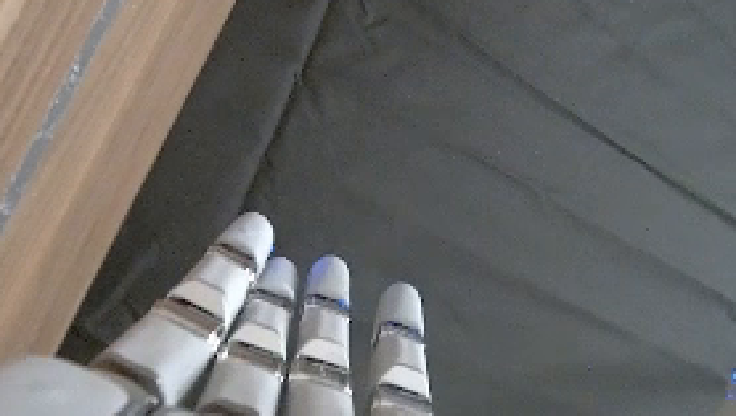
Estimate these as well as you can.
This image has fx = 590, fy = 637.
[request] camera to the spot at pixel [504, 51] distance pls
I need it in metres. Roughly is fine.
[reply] 0.64 metres
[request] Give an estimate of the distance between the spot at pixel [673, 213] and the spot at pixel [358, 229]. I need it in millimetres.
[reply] 370 millimetres
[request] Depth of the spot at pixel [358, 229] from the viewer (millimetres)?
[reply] 590 millimetres
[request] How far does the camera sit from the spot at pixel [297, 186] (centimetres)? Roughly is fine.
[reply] 58 centimetres
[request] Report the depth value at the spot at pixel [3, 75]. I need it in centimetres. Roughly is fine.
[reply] 23 centimetres
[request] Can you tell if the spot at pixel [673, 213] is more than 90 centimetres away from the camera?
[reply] no
